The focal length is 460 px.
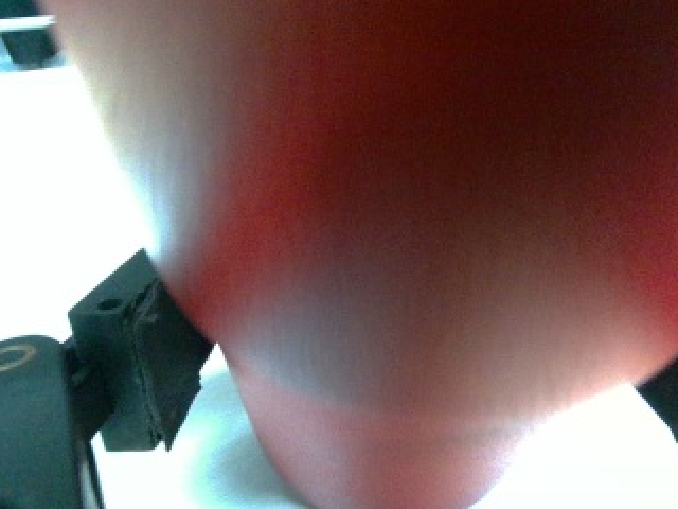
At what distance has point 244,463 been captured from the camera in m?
0.146

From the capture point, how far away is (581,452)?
146 millimetres

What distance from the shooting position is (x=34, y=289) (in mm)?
193

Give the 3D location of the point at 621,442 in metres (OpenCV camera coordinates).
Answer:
(0.096, 0.063, 0.148)

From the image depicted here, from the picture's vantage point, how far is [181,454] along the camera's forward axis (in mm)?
143

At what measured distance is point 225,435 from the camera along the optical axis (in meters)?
0.152

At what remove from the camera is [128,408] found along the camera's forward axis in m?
0.077

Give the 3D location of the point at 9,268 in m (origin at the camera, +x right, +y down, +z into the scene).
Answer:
(-0.136, 0.006, 0.200)

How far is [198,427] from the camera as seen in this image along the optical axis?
15.2 cm

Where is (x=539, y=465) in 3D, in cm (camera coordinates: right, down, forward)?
(6.4, 6.8, 14.3)

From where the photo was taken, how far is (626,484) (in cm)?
13.4

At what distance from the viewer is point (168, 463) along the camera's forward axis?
5.46 inches

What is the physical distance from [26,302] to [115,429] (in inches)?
5.43
